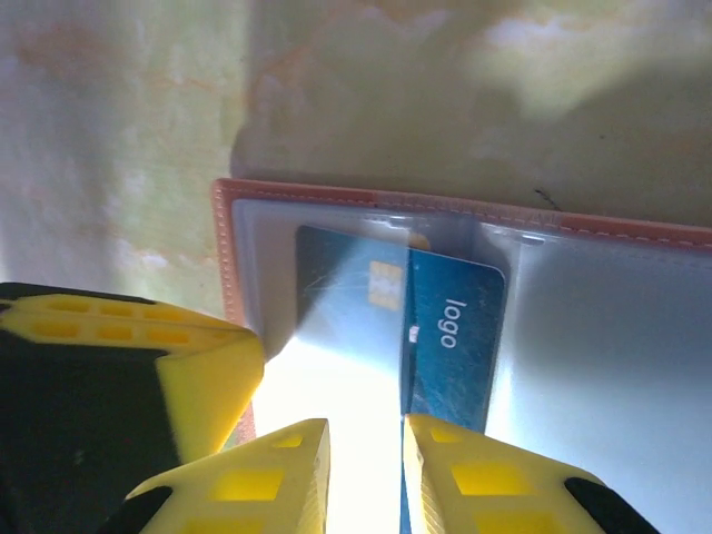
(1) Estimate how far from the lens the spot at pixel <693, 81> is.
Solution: Roughly 70 millimeters
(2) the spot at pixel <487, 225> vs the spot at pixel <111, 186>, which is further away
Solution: The spot at pixel <111, 186>
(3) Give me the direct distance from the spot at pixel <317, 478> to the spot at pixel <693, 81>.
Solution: Roughly 91 millimeters
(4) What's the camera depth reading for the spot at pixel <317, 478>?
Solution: Roughly 74 millimeters
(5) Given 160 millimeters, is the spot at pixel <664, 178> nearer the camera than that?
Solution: Yes
